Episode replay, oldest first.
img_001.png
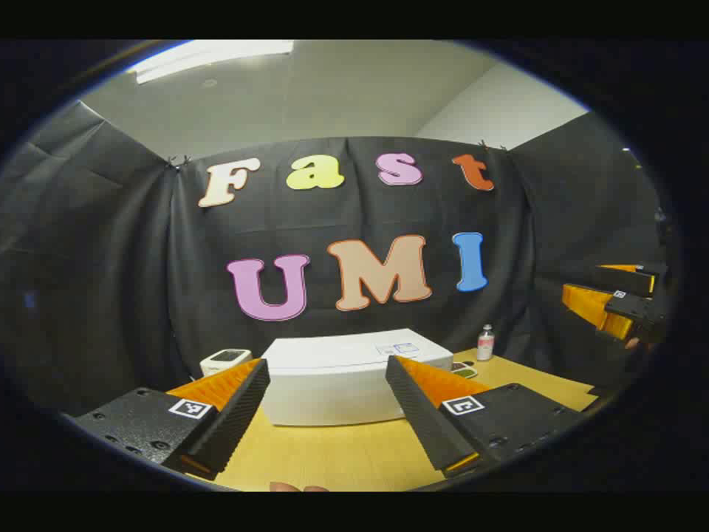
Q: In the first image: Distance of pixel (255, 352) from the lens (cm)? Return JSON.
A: {"result_cm": 74.7}
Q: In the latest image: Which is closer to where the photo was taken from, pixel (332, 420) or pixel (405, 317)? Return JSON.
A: {"result": "pixel (332, 420)"}
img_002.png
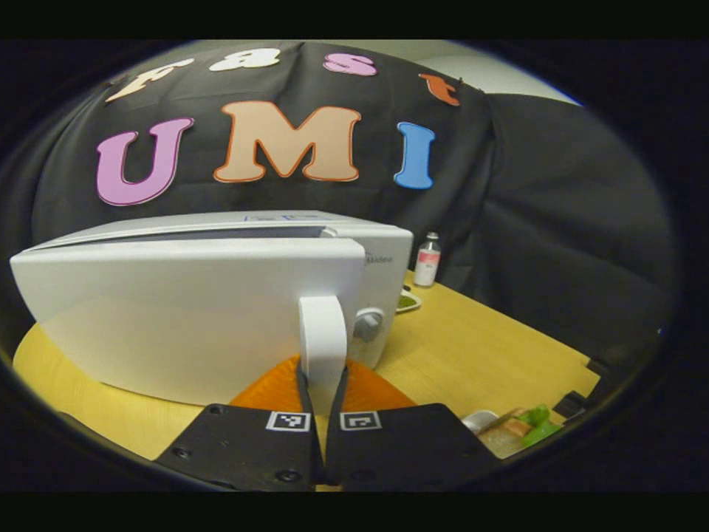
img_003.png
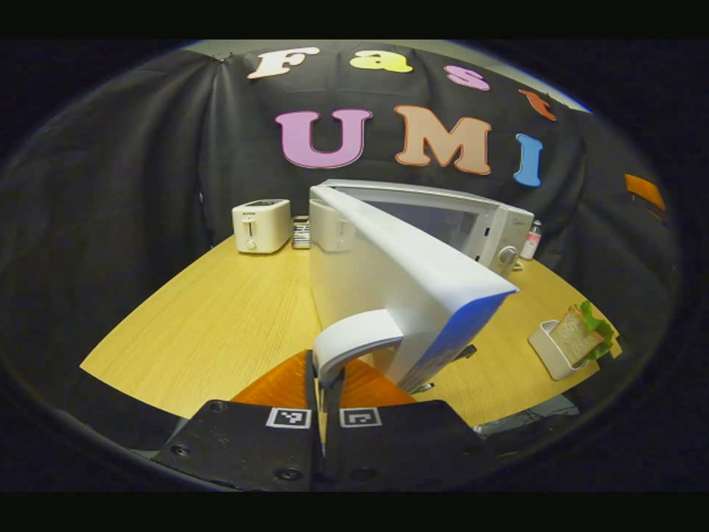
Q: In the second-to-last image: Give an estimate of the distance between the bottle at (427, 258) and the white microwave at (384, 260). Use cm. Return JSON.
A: {"result_cm": 42.5}
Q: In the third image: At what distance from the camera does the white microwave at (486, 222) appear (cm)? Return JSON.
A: {"result_cm": 39.9}
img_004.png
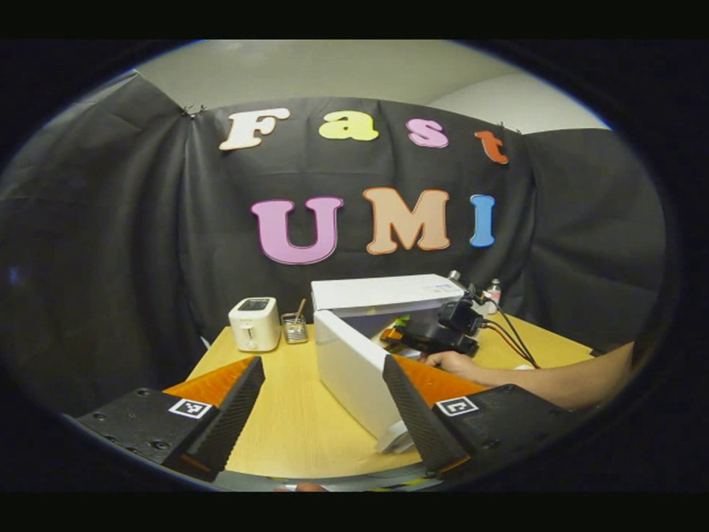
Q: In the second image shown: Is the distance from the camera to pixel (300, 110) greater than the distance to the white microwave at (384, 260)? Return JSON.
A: {"result": true}
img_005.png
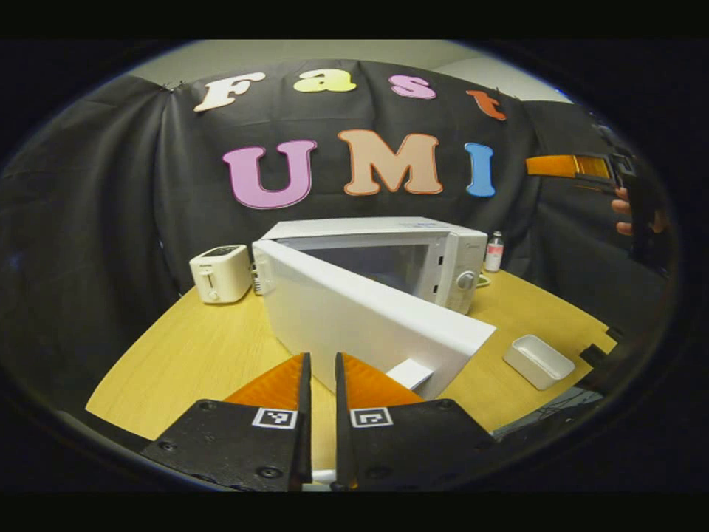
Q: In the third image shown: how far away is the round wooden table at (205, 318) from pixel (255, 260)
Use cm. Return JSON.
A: {"result_cm": 24.6}
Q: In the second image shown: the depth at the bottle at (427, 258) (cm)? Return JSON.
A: {"result_cm": 58.9}
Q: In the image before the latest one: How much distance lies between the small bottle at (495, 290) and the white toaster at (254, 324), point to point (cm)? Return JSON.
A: {"result_cm": 89.8}
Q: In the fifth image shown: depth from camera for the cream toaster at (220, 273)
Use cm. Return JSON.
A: {"result_cm": 52.5}
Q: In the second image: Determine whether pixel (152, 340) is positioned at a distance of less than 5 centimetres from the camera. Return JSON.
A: {"result": false}
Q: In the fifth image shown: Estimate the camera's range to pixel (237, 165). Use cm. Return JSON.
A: {"result_cm": 62.5}
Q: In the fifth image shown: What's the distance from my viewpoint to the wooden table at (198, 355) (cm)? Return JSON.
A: {"result_cm": 35.2}
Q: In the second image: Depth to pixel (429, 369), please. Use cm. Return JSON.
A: {"result_cm": 30.5}
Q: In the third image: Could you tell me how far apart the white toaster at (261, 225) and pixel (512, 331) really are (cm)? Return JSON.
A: {"result_cm": 63.4}
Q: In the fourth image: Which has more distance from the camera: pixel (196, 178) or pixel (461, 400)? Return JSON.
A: {"result": "pixel (196, 178)"}
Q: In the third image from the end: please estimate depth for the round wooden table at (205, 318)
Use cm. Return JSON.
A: {"result_cm": 32.8}
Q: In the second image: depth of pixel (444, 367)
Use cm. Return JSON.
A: {"result_cm": 31.2}
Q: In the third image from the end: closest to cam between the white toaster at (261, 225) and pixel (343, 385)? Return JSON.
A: {"result": "pixel (343, 385)"}
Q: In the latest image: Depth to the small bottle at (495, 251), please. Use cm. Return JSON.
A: {"result_cm": 72.4}
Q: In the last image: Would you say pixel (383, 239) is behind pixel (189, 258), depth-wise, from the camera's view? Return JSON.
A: {"result": false}
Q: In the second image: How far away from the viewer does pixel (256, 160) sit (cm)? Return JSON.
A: {"result_cm": 47.3}
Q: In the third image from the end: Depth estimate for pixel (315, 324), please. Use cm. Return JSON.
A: {"result_cm": 35.1}
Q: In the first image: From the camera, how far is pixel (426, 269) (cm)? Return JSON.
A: {"result_cm": 83.9}
